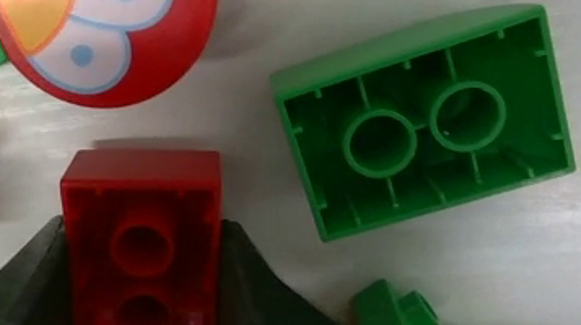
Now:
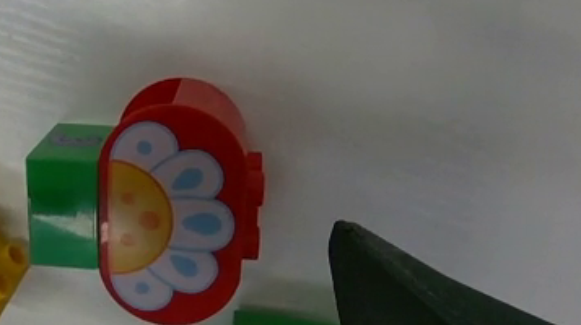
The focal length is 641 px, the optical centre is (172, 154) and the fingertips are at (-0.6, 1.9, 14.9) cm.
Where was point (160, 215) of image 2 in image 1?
out of view
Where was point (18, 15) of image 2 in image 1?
out of view
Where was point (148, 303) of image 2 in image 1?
[103, 75]
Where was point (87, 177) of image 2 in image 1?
out of view
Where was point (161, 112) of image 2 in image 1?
out of view
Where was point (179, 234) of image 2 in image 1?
out of view
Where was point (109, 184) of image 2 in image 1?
out of view
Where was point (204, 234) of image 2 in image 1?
out of view
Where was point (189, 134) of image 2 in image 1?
out of view
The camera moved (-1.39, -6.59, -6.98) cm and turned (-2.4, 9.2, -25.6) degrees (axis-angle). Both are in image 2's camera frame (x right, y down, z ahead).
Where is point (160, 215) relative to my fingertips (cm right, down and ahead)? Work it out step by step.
In image 1: out of view, so can't triangulate
Depth ≈ 16.6 cm
Right of the camera = (x - centre x) × depth / focal length = (160 - 172) × 16.6 / 641 = -0.3 cm
Down from the camera = (y - centre y) × depth / focal length = (215 - 154) × 16.6 / 641 = 1.6 cm
Offset = (right, down, depth) - fingertips = (-0.3, 1.6, 16.6) - (-0.6, 1.9, 14.9) = (0.3, -0.3, 1.7) cm
Between the fingers? maybe
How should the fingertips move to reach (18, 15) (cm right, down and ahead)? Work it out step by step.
In image 1: out of view, so can't triangulate
Depth ≈ 18.2 cm
Right of the camera = (x - centre x) × depth / focal length = (18 - 172) × 18.2 / 641 = -4.4 cm
Down from the camera = (y - centre y) × depth / focal length = (15 - 154) × 18.2 / 641 = -3.9 cm
Offset = (right, down, depth) - fingertips = (-4.4, -3.9, 18.2) - (-0.6, 1.9, 14.9) = (-3.8, -5.8, 3.3) cm
Between the fingers? no
